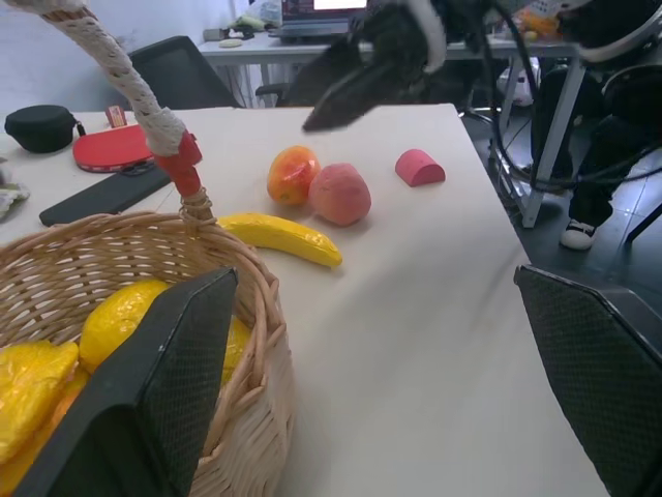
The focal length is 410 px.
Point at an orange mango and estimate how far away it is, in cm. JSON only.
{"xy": [293, 173], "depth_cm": 47.5}
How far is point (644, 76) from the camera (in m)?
0.317
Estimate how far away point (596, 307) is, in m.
0.072
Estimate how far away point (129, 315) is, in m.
0.264
